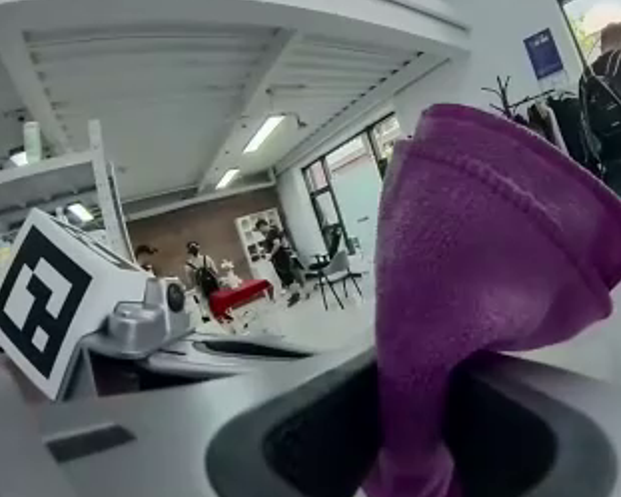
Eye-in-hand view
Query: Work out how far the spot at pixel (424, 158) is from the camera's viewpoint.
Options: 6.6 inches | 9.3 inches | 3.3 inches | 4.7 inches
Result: 3.3 inches
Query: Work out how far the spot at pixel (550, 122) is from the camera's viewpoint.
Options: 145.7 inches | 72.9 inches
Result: 72.9 inches
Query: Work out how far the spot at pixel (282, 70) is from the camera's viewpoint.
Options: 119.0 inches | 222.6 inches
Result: 119.0 inches
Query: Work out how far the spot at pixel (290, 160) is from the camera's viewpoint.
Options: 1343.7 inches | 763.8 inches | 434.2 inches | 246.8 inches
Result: 246.8 inches
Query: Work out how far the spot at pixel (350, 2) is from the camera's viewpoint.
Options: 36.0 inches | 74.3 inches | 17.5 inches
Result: 74.3 inches
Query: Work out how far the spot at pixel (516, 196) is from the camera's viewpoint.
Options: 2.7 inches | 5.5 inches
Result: 2.7 inches
